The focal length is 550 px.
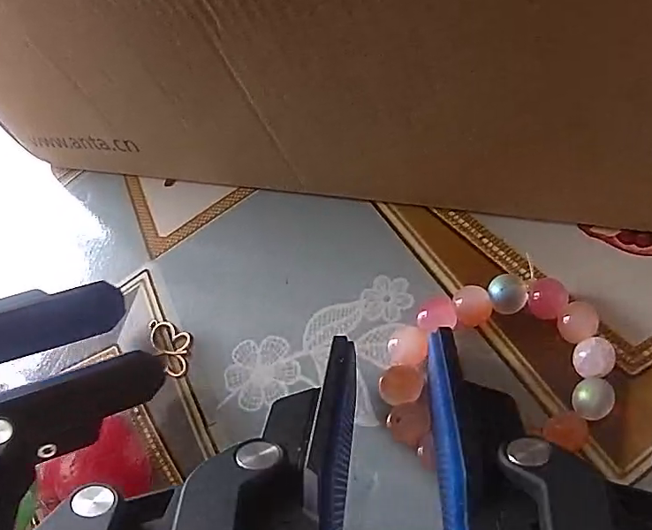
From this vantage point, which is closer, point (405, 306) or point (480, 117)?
point (480, 117)

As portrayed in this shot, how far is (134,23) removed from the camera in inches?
4.65

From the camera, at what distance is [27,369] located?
6.95 inches

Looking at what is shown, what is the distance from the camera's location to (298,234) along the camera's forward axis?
164 millimetres

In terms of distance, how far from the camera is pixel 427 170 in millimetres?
135

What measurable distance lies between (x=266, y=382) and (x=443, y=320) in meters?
0.050

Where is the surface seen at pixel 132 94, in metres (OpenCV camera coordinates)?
(-0.059, -0.049, 0.150)

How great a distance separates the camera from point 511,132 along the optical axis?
11.0 cm

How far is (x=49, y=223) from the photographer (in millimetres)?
214

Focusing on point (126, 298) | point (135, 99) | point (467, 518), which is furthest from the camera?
point (126, 298)

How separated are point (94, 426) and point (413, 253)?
98mm

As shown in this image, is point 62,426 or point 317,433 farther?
point 62,426

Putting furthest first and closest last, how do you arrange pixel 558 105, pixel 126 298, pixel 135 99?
pixel 126 298, pixel 135 99, pixel 558 105

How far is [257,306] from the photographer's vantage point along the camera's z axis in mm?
156

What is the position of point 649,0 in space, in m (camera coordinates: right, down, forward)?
(0.051, -0.042, 0.068)

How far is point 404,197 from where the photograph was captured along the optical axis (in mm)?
151

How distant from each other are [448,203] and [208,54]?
7.5 cm

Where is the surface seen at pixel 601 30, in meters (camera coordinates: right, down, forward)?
(0.046, -0.039, 0.077)

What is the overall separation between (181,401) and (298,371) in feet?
0.121

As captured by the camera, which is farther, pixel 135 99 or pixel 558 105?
pixel 135 99

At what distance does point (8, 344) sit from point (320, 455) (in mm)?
107

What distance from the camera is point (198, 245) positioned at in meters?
0.176

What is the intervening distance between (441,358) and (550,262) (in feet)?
0.151
